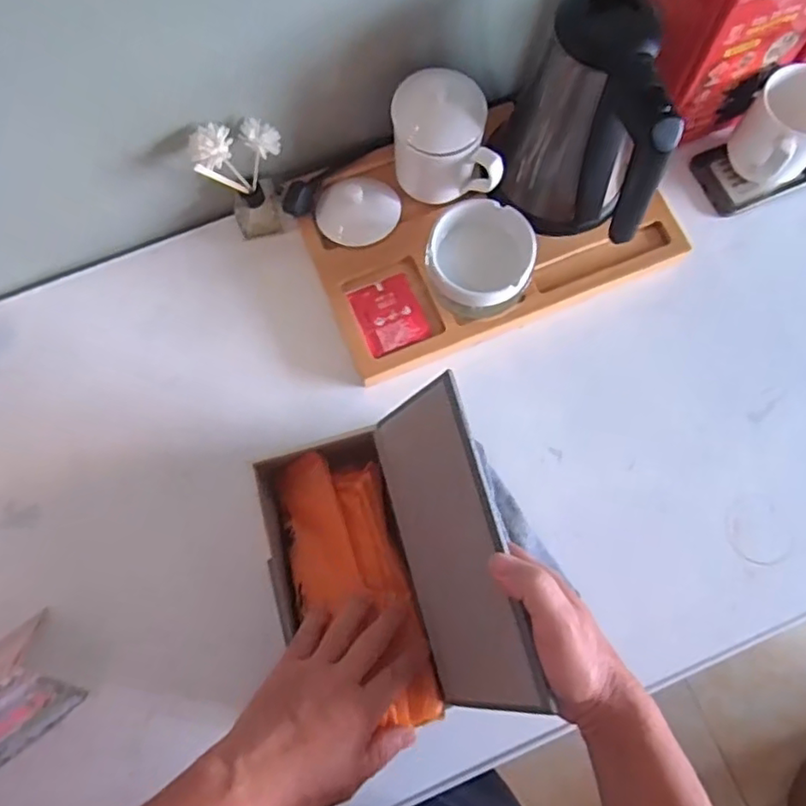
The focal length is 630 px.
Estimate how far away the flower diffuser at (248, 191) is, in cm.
62.3
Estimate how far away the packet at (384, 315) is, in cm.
63.2
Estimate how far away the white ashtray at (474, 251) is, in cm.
61.0
